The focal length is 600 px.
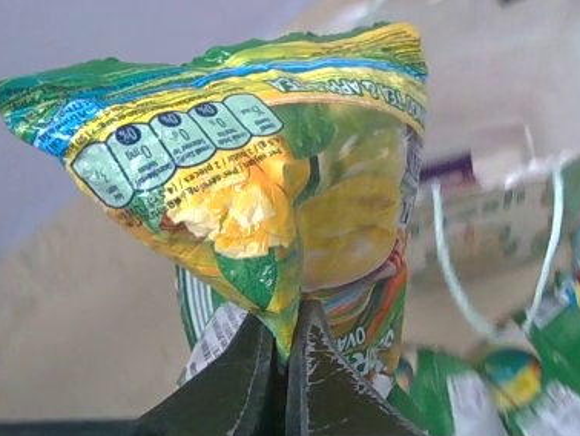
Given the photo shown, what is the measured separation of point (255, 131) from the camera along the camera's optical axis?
0.375ft

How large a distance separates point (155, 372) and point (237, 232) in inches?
20.11

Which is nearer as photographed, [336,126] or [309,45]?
[336,126]

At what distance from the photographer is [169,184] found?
0.107m

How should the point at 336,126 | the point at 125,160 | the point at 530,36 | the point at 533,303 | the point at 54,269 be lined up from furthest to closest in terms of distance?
the point at 54,269, the point at 533,303, the point at 530,36, the point at 336,126, the point at 125,160

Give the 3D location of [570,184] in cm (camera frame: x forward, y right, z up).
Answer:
(40.3, 19.5, 2.3)

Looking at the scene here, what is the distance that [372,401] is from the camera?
85mm

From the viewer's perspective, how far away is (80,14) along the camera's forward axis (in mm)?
586

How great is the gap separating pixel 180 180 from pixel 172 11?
596 millimetres

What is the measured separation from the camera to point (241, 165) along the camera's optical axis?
0.360 ft

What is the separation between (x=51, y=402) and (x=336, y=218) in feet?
1.781

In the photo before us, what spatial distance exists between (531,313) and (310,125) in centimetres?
43.6

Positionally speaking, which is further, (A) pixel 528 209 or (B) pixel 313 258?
(A) pixel 528 209

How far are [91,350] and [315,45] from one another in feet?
1.724

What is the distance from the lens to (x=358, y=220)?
5.74 inches

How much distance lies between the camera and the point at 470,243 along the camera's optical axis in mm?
448

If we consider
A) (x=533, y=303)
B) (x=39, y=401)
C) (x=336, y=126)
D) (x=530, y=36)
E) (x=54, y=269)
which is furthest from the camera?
(x=54, y=269)

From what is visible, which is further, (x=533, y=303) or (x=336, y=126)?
(x=533, y=303)

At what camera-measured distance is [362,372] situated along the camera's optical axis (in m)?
0.176

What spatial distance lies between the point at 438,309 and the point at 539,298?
0.090m

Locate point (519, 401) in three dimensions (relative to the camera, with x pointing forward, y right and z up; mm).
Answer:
(482, 189, -151)

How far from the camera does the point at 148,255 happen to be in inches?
25.18

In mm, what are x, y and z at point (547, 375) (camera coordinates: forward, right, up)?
(475, 210, -128)
